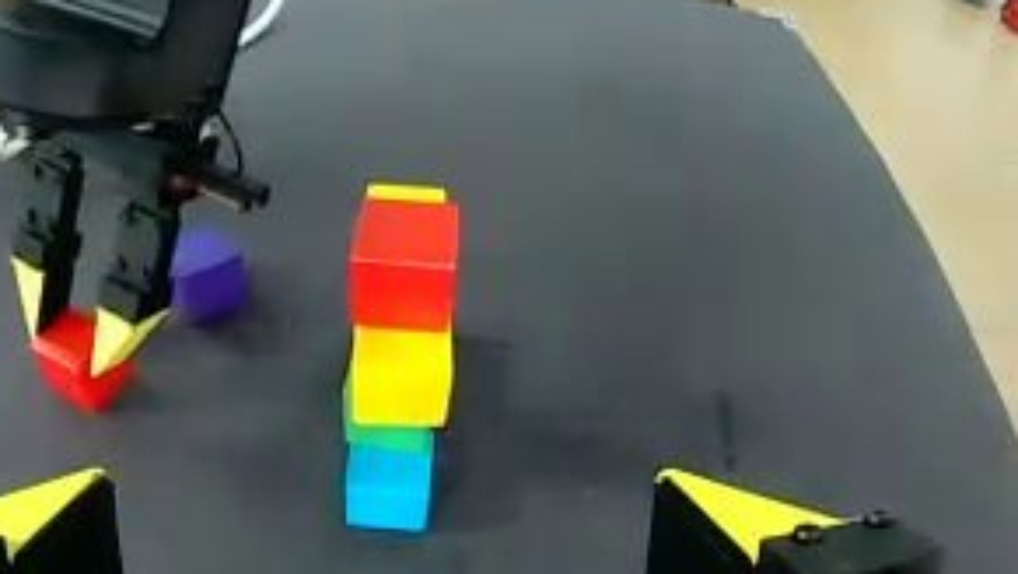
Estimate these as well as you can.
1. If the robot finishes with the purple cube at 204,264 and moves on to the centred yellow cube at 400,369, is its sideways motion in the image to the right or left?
right
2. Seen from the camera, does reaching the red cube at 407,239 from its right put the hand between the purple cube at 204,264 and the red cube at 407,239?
no
